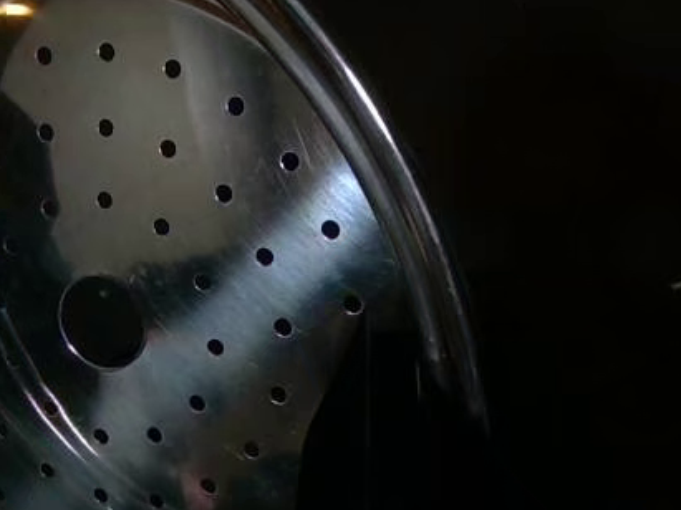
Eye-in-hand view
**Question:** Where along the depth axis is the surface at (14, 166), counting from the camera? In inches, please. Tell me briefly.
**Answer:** 7.1 in from the camera.

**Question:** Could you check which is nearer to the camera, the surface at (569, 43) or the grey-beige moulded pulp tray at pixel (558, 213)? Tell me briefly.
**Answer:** I can't tell, because I don't see any grey-beige moulded pulp tray.

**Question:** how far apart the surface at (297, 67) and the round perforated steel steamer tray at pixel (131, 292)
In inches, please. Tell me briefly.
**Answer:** Close to 4.1 in.

